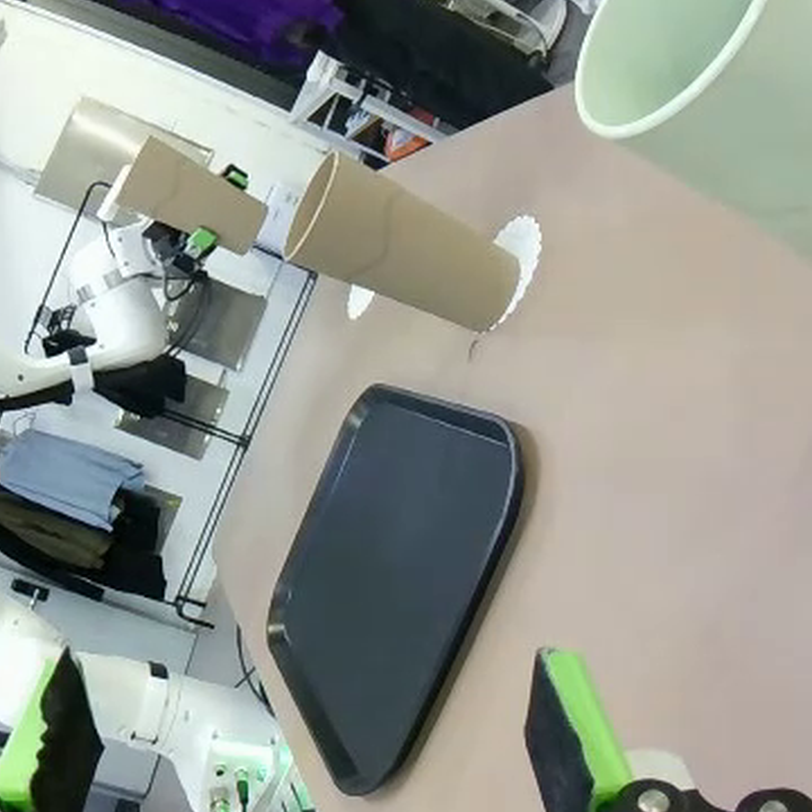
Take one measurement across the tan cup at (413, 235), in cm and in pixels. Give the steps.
True size ≈ 7.1 cm
Edges: (384, 294), (430, 203)
Size in the image = √((430 − 384)² + (294 − 203)²) = 102 px
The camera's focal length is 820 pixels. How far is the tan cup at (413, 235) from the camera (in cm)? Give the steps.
Distance from the camera = focal length × true size / size in the image = 820 × 7.1 / 102 = 57.1 cm
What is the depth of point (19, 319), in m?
4.042
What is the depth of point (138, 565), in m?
4.227
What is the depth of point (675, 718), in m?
0.294
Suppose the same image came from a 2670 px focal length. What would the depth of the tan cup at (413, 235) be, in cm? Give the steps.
Distance from the camera = focal length × true size / size in the image = 2670 × 7.1 / 102 = 185.9 cm
